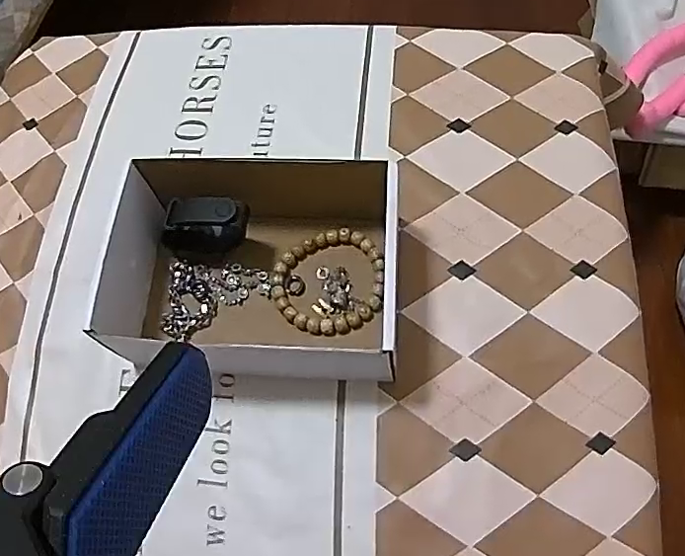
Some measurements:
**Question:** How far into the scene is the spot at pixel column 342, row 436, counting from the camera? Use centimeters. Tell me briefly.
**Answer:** In camera coordinates, the spot at pixel column 342, row 436 has a depth of 36.7 centimeters.

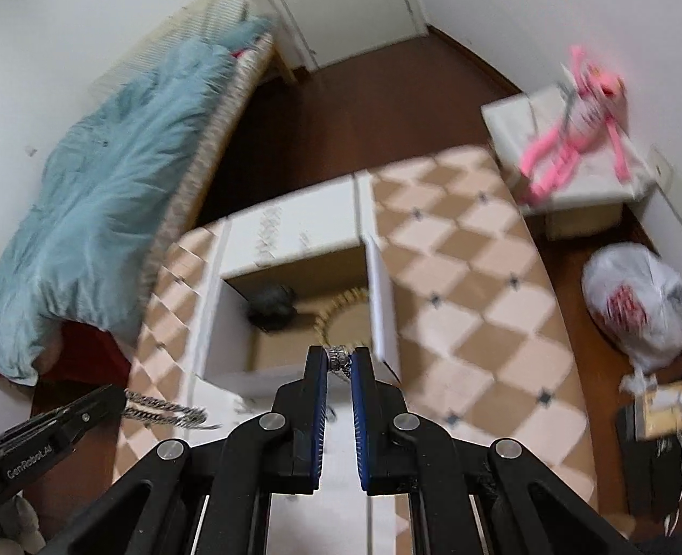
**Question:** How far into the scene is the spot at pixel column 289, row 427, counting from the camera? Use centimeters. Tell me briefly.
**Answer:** In camera coordinates, the spot at pixel column 289, row 427 has a depth of 7.4 centimeters.

